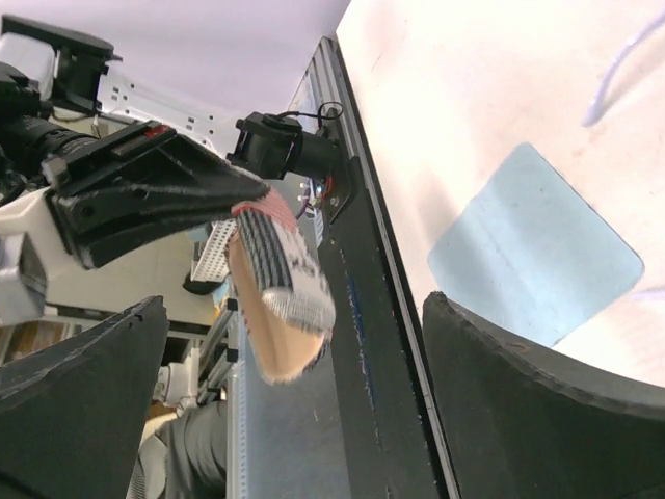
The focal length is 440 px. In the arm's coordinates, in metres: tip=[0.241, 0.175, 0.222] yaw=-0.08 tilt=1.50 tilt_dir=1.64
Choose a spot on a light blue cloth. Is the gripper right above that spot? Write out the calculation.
Light blue cloth: at (530, 260)
Spot straight below the gripper: (660, 368)
Offset right in the picture ≈ -0.051 m
Offset up in the picture ≈ 0.088 m
Picture right, in the arm's axes = (cos(yaw), sin(yaw)) = (cos(-0.08), sin(-0.08)) = (0.997, -0.080)
Picture up, in the arm's axes = (-sin(yaw), cos(yaw)) = (0.080, 0.997)
Move = offset right × picture right + offset up × picture up = -0.051 × (0.997, -0.080) + 0.088 × (0.080, 0.997) = (-0.044, 0.092) m
Target = tip + move = (0.241, 0.175) + (-0.044, 0.092) = (0.197, 0.267) m
Length of the move = √((-0.044)² + 0.092²) = 0.102 m
Lined up (within 0.02 m)? 0.102 ≥ 0.02, so no
